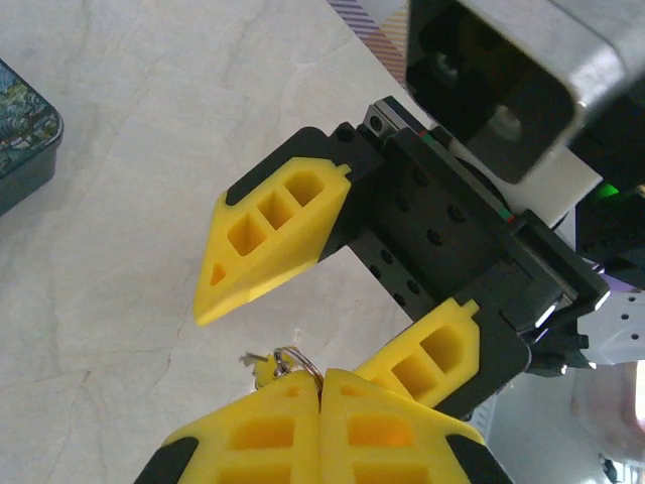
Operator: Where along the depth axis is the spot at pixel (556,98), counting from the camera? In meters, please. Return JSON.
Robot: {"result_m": 0.068}
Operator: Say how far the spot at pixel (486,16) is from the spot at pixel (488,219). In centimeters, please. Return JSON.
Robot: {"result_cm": 6.2}
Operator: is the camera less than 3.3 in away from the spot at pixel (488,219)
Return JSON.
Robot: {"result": false}
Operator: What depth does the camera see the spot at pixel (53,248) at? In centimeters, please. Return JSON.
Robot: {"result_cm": 27.2}
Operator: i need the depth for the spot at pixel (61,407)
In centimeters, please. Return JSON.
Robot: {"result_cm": 25.7}
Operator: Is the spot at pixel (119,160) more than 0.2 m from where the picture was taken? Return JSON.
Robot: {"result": true}
